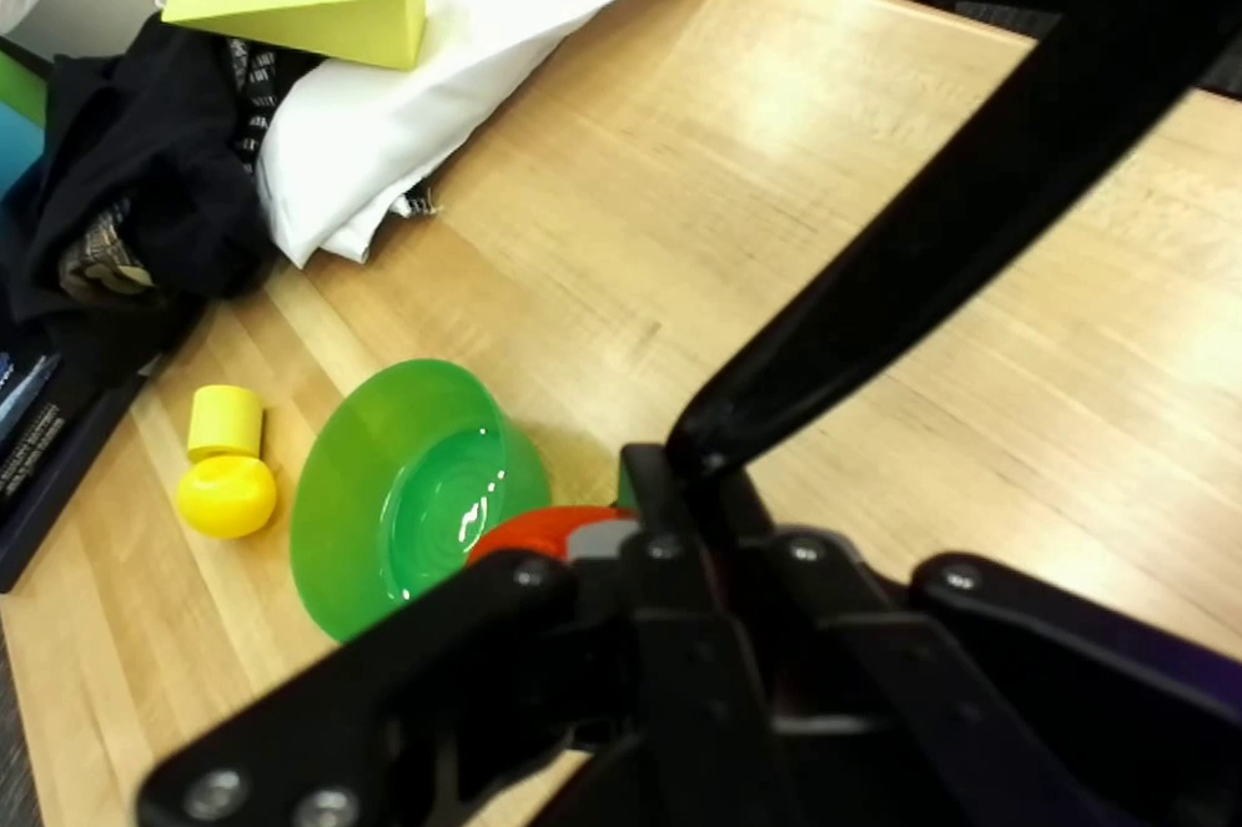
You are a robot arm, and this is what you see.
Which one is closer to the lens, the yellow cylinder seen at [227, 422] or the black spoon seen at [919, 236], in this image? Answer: black spoon
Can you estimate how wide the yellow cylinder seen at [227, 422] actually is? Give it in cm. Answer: 3.8
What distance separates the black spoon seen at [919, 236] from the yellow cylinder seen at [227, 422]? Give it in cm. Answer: 44.0
